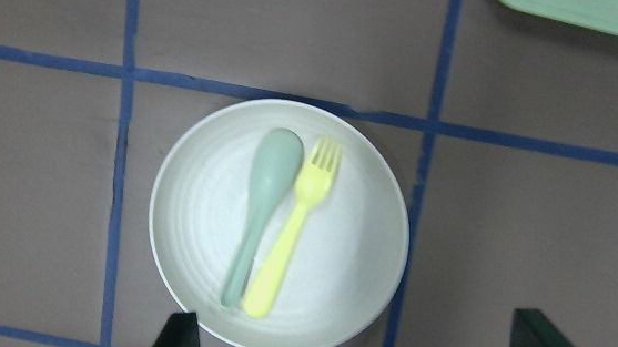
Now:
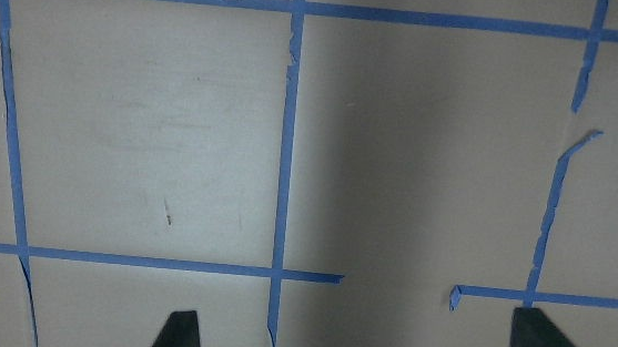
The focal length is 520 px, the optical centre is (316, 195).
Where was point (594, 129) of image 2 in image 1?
out of view
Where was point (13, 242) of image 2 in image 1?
[97, 342]
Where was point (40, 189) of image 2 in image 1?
[133, 287]
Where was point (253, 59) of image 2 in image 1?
[382, 172]
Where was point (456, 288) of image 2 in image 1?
out of view
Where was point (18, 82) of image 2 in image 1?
[129, 176]
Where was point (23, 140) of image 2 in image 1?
[124, 235]
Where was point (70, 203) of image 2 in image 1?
[162, 305]
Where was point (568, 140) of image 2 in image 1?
out of view
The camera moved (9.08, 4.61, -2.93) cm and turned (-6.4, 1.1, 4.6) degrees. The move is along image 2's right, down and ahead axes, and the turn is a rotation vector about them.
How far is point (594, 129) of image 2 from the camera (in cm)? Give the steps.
In image 1: out of view, so can't triangulate
Estimated depth ~ 43.9 cm
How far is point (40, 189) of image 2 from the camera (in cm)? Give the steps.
In image 1: (133, 287)
Lens distortion: small
Corrected for the turn = (133, 287) rotated by (6.4, -1.1, -4.6) degrees = (130, 243)
Parallax in x = 130 - 40 = 90 px
Pixels from centre = 130 - 316 = -186 px
Depth = (focal length * move right - pixels from centre * move ahead) / parallax = (520 * 9.08 - (-186) * (-2.93)) / 90 = (4721.6 - 544.98) / 90 = 4176.62 / 90 = 46.4 cm
